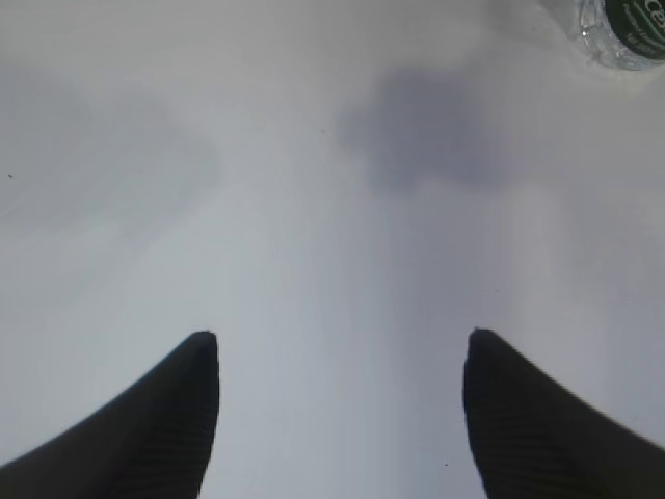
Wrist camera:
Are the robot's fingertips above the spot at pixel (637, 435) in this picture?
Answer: Yes.
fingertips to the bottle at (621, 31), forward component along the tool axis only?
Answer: About 17.2cm along the axis.
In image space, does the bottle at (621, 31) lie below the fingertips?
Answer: No.
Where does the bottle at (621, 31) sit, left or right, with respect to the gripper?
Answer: The answer is right.
